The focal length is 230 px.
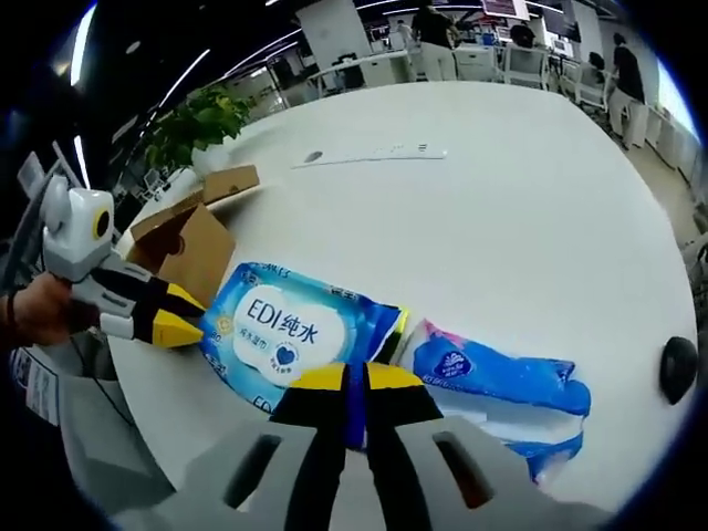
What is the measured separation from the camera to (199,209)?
0.846ft

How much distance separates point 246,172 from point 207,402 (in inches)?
13.85

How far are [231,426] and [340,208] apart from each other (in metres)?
0.29

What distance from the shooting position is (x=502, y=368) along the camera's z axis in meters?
0.10

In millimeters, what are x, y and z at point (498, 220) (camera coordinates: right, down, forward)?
(152, -43, 213)

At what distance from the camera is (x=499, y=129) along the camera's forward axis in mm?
321

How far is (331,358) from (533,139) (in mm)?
455

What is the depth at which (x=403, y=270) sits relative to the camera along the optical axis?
0.706 feet

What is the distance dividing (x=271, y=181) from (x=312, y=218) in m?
0.19

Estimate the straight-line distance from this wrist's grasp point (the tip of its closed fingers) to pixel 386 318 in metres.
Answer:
0.03

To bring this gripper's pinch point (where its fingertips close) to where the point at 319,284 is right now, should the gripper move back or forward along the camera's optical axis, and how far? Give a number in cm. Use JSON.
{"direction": "forward", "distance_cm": 5.9}

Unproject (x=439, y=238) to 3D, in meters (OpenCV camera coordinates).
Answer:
(0.085, -0.023, 0.224)

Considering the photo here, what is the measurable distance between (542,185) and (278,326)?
0.35 meters

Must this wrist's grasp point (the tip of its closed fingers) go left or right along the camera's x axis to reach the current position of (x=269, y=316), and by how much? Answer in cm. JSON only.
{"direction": "left", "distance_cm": 8.4}

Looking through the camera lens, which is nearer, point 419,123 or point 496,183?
point 496,183

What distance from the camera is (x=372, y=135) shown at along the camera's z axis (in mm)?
415

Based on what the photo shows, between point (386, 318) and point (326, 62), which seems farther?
point (326, 62)

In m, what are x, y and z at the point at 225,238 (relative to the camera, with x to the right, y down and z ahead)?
(-0.192, -0.034, 0.305)

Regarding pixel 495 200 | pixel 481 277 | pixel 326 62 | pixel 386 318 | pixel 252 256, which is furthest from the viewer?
pixel 326 62

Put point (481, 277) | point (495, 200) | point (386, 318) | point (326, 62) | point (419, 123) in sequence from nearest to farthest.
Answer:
point (386, 318) < point (481, 277) < point (495, 200) < point (419, 123) < point (326, 62)

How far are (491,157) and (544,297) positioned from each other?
0.741 feet

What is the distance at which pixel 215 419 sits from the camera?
16.9 cm

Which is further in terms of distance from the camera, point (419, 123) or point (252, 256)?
point (419, 123)

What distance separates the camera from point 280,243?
294mm

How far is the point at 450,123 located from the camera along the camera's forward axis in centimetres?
37.3

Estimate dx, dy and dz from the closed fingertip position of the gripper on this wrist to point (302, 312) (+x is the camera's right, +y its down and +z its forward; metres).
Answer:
(-0.053, -0.015, 0.051)

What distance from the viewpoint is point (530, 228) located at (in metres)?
0.19
